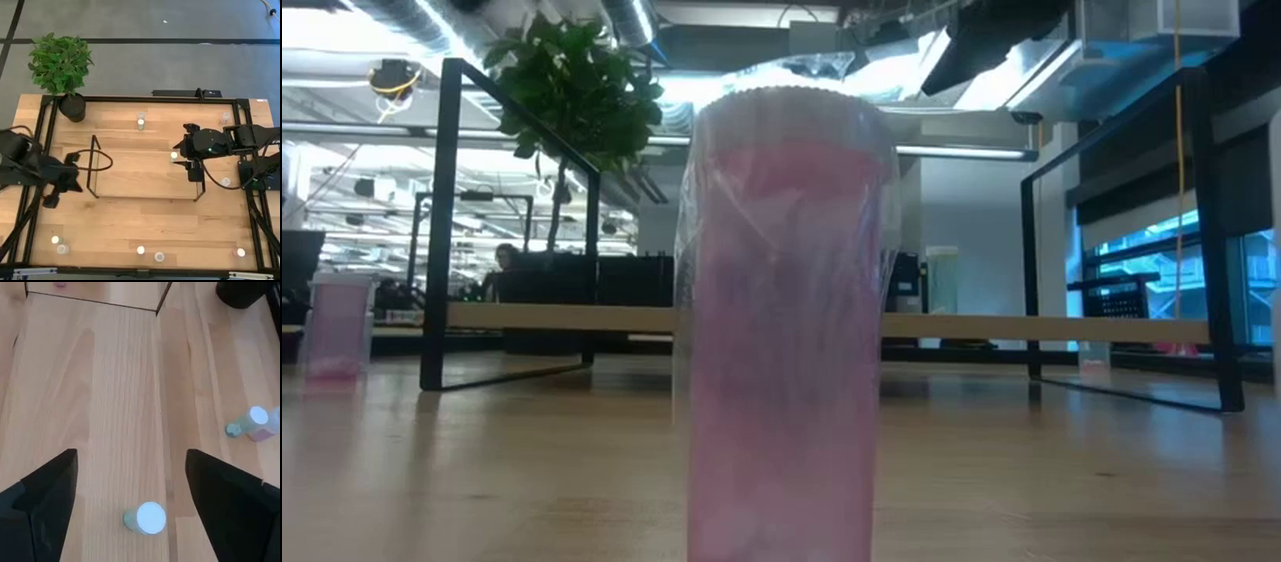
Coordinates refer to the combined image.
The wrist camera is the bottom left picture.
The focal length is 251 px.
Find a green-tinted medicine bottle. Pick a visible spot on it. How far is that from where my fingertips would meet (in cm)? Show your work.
Where the fingertips would meet: at (131, 463), depth ≈ 10.9 cm
Green-tinted medicine bottle: at (142, 517), depth ≈ 21.7 cm
Ahead = object depth - fingertip depth = 21.7 - 10.9 = 10.8 cm
Right of the fingertips ≈ 2.0 cm
Down from the fingertips ≈ 6.5 cm
Straight-line distance = √(ahead² + right² + down²) = √(10.8² + 2.0² + 6.5²) = 12.8 cm
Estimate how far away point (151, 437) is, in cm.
31.2
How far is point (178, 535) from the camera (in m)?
0.314
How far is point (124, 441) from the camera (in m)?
0.304
